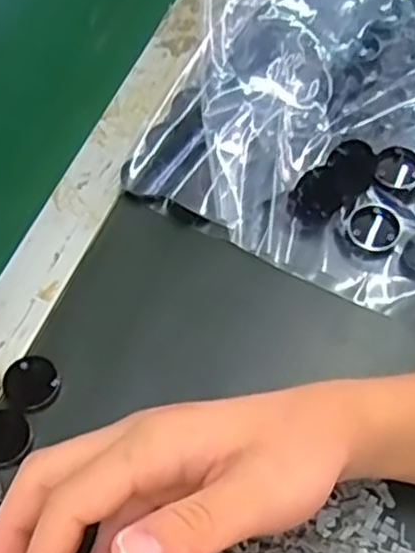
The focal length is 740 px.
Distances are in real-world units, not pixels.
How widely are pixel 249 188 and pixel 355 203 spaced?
0.063 m

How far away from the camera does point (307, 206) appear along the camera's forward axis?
437 mm

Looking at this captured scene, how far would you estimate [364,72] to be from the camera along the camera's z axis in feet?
1.624

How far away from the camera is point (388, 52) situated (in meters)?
0.504

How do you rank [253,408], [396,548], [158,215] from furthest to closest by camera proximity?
1. [158,215]
2. [396,548]
3. [253,408]

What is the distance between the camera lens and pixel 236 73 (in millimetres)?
476

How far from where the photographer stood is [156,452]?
0.278 metres

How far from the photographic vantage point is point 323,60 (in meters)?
0.498

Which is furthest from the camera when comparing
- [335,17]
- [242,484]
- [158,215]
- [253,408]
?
[335,17]

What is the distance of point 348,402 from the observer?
306mm

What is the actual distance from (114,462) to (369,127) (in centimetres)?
28.6

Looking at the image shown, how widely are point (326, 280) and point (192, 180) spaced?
0.103 metres

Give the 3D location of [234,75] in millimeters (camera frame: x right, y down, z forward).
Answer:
(17, -126, 476)

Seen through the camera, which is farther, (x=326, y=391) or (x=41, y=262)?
(x=41, y=262)

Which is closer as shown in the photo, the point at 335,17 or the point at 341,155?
the point at 341,155

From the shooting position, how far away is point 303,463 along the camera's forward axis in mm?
279

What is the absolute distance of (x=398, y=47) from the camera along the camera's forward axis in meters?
0.506

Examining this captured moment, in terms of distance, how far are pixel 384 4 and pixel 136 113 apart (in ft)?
0.613

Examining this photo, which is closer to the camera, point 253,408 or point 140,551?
point 140,551

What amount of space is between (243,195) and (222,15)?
0.142 metres

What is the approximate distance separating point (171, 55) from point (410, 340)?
25.6 centimetres

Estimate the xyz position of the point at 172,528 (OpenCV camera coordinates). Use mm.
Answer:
(-12, 86, 244)

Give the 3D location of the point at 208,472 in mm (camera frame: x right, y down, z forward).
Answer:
(0, 76, 280)
